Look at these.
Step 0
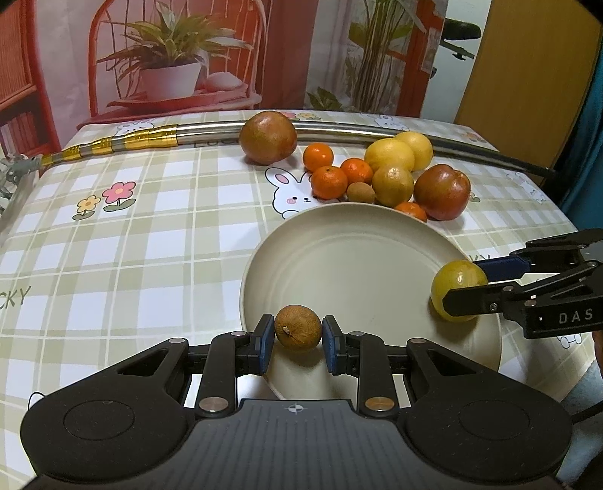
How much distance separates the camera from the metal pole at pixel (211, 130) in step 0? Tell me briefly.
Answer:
Estimated at 33.7 cm.
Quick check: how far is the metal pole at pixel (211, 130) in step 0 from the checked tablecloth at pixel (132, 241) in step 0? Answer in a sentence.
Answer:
It's about 19.3 cm.
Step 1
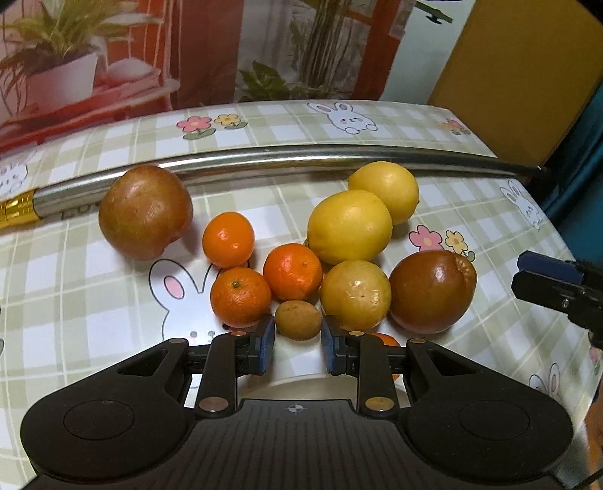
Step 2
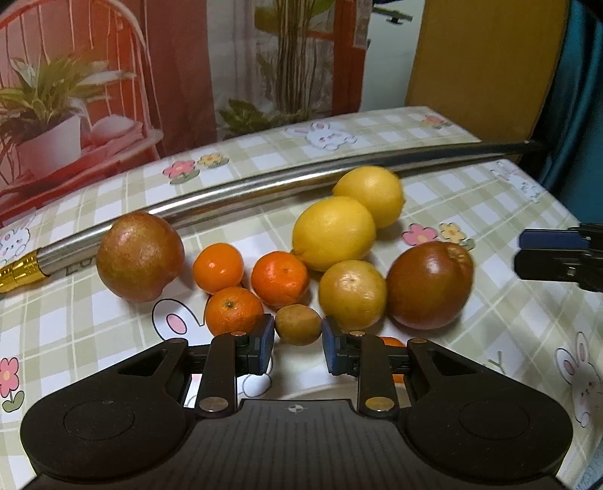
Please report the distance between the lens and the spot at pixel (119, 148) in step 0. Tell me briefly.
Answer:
31.9 cm, roughly.
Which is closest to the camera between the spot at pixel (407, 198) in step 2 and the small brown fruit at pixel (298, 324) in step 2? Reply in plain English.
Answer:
The small brown fruit at pixel (298, 324) in step 2, by the look of it.
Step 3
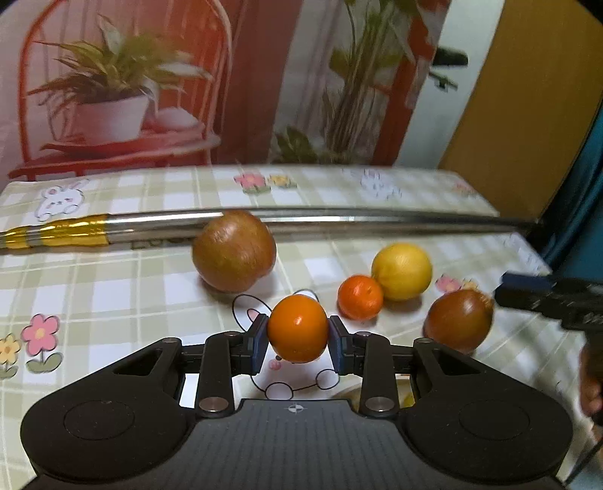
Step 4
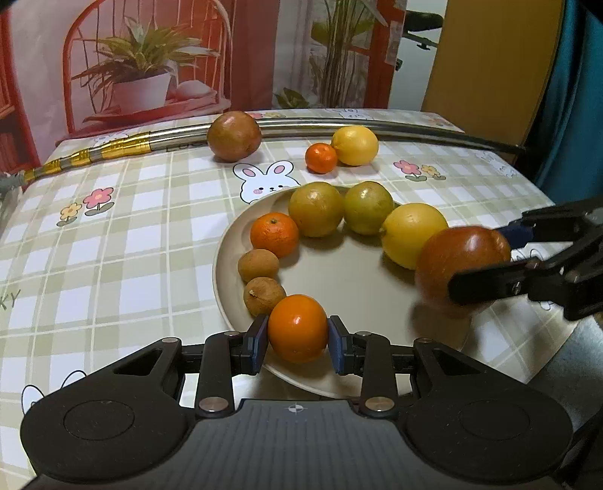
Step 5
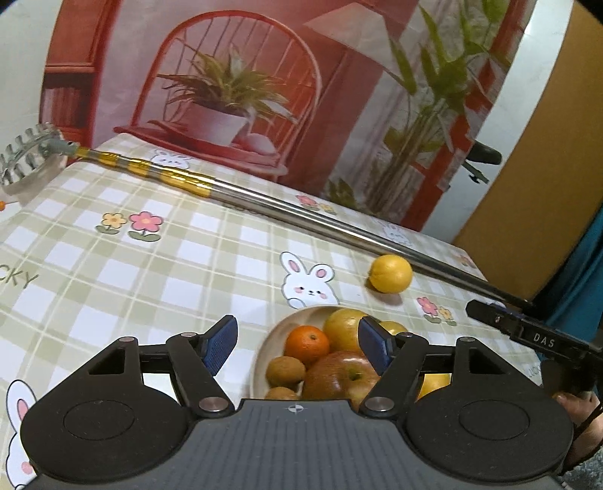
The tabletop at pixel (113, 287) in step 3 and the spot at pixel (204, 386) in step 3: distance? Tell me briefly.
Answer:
18.8 cm or so.
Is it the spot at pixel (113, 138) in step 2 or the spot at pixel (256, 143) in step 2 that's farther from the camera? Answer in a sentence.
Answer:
It would be the spot at pixel (113, 138) in step 2.
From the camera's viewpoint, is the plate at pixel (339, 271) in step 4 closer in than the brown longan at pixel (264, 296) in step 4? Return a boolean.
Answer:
false
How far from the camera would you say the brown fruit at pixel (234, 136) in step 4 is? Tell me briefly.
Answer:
Maybe 30.0 cm.
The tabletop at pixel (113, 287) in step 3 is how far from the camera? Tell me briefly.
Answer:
20.2 cm from the camera.
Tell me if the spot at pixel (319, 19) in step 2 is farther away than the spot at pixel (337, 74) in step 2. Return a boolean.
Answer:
false
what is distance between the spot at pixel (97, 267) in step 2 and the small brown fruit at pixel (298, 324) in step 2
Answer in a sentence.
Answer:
It comes to 14.4 cm.
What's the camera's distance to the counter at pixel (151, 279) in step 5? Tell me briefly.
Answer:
24.1 cm or so.
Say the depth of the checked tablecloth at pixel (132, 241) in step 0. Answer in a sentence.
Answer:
That's 22.5 cm.
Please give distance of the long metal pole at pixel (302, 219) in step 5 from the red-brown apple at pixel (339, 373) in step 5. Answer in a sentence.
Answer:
My estimate is 27.1 cm.
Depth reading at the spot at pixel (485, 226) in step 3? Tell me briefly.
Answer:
About 40.0 cm from the camera.
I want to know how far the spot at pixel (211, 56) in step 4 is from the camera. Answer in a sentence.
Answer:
Its depth is about 52.1 cm.
